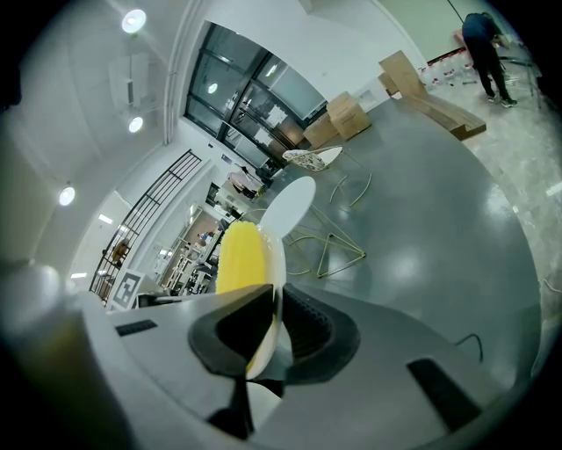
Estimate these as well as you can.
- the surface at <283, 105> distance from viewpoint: 292 cm
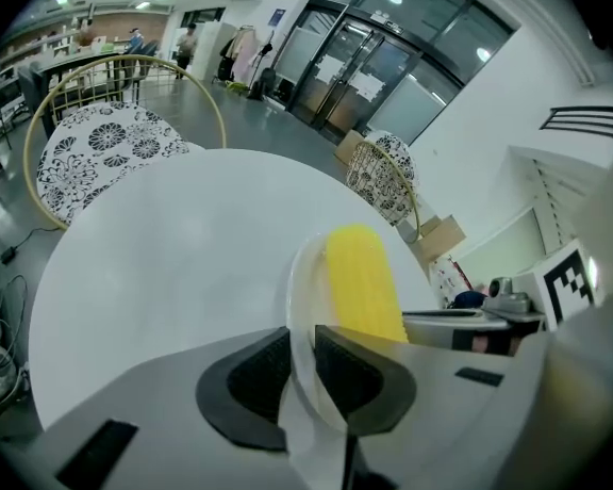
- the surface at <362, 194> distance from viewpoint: 67 cm
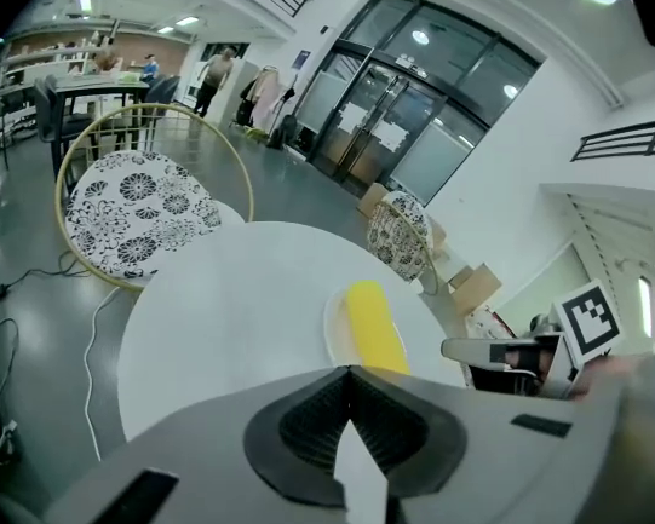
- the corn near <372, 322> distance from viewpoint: 21 cm
